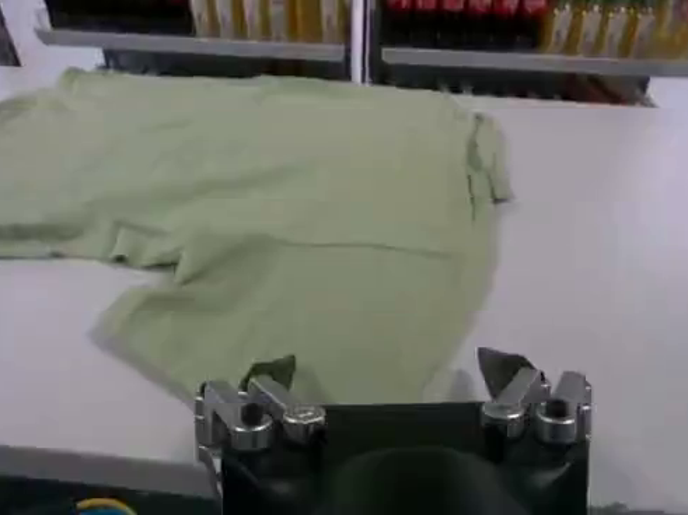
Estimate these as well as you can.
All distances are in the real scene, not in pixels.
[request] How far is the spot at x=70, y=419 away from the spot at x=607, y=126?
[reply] 24.5 in
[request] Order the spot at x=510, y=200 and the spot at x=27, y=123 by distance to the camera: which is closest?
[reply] the spot at x=510, y=200
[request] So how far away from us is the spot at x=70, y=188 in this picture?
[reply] 15.5 in
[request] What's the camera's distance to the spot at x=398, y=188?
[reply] 15.8 in
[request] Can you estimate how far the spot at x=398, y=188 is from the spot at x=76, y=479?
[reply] 11.7 in
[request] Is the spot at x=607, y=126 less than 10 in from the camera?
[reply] no
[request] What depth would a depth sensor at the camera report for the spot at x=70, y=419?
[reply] 8.3 in
